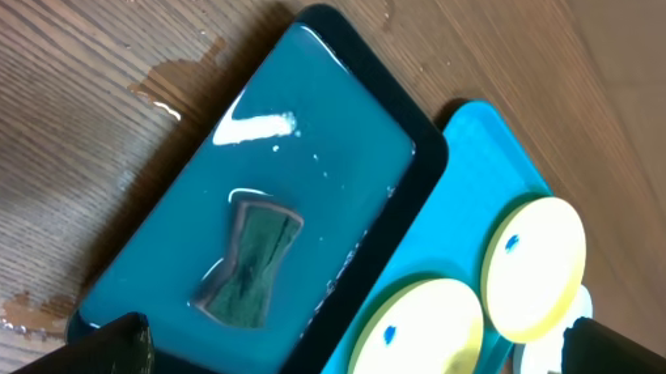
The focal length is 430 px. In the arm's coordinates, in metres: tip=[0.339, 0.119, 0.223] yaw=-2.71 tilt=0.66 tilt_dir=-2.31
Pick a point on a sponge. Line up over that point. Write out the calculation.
Sponge: pixel (249, 263)
Going straight down, the gripper lands at: (152, 174)
Gap right in the image ~ 0.053 m
Gap up in the image ~ -0.066 m
Image right, in the arm's axes = (cos(yaw), sin(yaw)) = (cos(-2.71), sin(-2.71)) = (-0.908, -0.418)
Image up, in the arm's axes = (-sin(yaw), cos(yaw)) = (0.418, -0.908)
Move = gap right * image right + gap up * image up = 0.053 * (-0.908, -0.418) + (-0.066) * (0.418, -0.908) = (-0.076, 0.038) m
Target = tip + move = (0.339, 0.119) + (-0.076, 0.038) = (0.263, 0.157) m
Length of the move = sqrt((-0.076)**2 + 0.038**2) = 0.085 m
Lined up already (within 0.02 m)? 0.085 >= 0.02, so no
